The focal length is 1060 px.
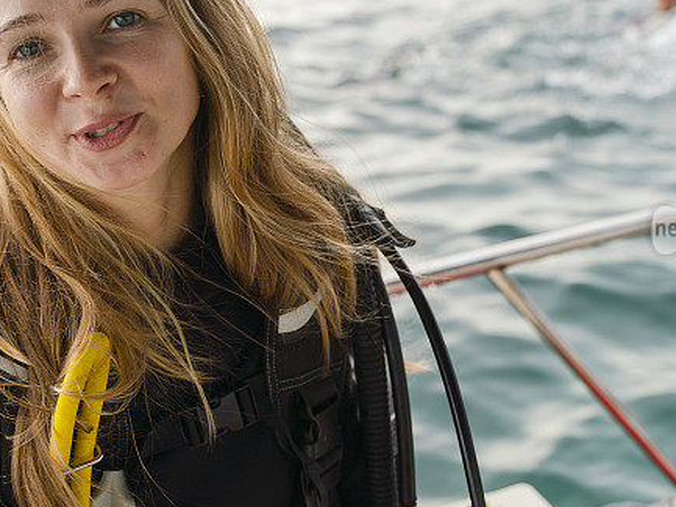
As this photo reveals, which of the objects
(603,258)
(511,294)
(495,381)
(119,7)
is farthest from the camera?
(603,258)

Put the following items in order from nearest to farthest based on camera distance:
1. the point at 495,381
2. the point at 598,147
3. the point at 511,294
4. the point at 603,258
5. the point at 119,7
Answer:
1. the point at 119,7
2. the point at 511,294
3. the point at 495,381
4. the point at 603,258
5. the point at 598,147

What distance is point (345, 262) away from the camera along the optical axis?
116cm

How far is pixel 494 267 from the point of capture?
1628mm

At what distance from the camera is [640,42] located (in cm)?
947

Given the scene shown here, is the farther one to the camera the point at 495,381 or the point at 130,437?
the point at 495,381

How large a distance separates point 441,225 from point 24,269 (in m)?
5.53

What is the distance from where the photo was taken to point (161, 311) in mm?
1075

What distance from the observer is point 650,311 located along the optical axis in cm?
495

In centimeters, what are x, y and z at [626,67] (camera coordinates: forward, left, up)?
(902, -249, 160)

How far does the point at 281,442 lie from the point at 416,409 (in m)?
3.23

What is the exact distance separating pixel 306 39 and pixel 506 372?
5862 millimetres

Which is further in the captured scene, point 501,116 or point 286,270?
point 501,116

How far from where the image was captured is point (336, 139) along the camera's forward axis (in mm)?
1434

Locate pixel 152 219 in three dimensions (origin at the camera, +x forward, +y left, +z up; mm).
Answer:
(1116, 194, 36)

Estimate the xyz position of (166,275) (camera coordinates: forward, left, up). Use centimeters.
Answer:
(111, 18, -2)

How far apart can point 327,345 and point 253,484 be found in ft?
0.53

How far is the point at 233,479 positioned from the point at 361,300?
0.79ft

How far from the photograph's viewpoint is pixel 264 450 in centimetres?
112

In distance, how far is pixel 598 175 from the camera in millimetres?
7393

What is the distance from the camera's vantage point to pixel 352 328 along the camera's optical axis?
3.82 ft

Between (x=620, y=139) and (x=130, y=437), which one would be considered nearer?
(x=130, y=437)

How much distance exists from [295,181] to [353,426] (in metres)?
0.29
